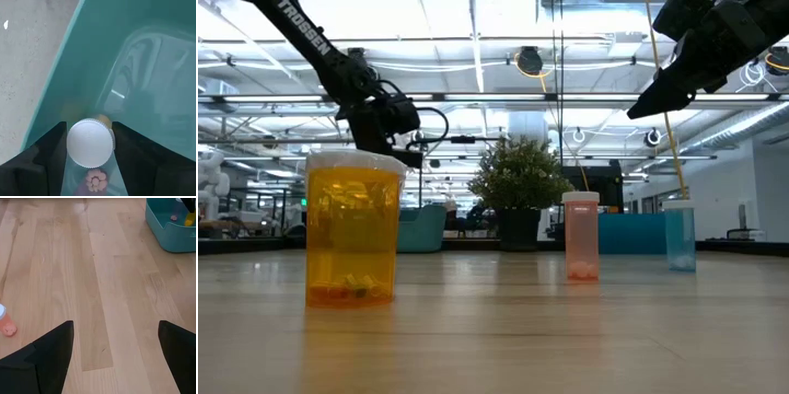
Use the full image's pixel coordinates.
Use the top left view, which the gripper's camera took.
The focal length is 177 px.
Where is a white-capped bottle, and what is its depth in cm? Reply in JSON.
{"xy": [89, 142], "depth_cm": 9.6}
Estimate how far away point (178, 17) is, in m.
0.131
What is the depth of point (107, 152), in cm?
9.5
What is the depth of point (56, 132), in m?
0.090
